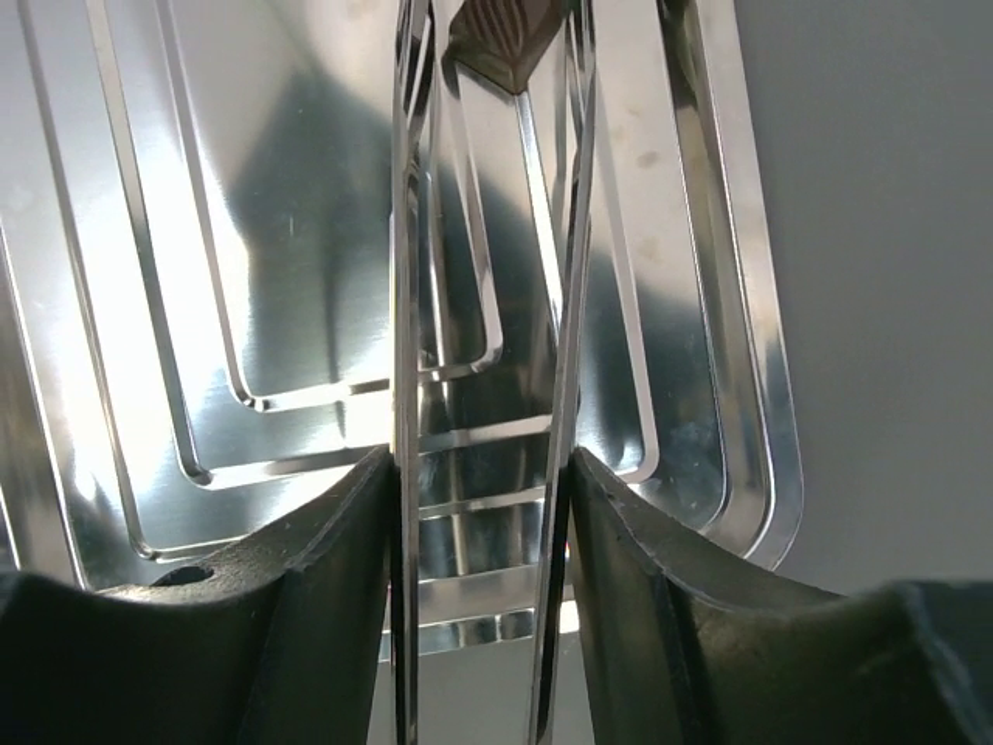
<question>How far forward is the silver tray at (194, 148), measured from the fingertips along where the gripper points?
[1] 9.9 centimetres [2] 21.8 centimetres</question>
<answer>1</answer>
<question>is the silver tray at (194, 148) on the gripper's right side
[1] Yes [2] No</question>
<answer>2</answer>
